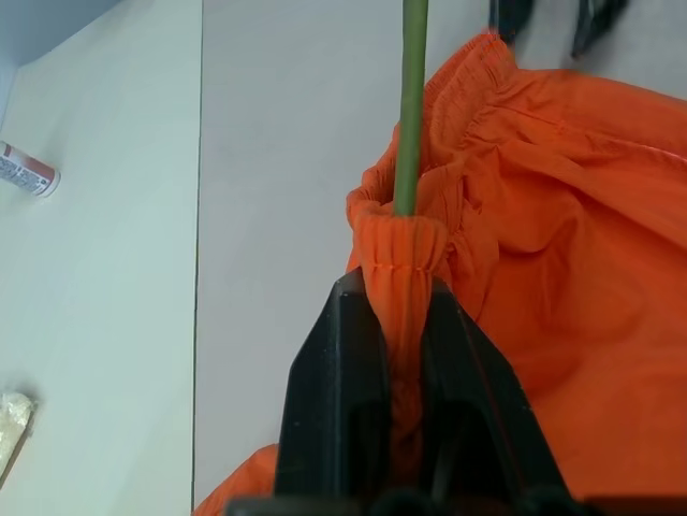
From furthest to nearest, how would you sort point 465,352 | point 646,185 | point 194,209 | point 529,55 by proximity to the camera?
1. point 194,209
2. point 529,55
3. point 646,185
4. point 465,352

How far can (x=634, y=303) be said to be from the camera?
170 mm

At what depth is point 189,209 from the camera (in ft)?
1.207

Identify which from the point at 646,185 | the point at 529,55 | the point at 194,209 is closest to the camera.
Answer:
the point at 646,185

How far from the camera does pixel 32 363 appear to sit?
1.251 ft

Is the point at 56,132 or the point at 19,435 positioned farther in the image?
the point at 56,132

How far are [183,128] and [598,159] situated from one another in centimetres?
36.8

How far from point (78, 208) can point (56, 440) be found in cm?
23.8

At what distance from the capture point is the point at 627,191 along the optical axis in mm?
185

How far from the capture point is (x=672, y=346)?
0.162 meters

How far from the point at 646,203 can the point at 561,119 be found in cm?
5.4

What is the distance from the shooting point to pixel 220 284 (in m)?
0.318

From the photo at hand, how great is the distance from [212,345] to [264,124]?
19.2cm

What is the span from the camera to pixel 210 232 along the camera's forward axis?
34.4 centimetres

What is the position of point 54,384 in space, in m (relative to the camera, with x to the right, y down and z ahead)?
(-0.245, 0.108, 0.358)

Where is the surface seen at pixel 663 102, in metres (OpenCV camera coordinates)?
(0.146, -0.070, 0.190)

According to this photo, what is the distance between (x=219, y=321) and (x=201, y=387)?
0.152 feet

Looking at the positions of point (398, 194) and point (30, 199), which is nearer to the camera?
point (398, 194)

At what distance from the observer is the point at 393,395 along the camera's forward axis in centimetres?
6.7

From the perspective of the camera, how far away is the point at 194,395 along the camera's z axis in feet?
0.954

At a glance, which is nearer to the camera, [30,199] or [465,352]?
[465,352]

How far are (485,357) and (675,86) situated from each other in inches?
9.82

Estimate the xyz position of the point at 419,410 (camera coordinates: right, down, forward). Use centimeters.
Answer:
(1.2, 2.4, 6.7)
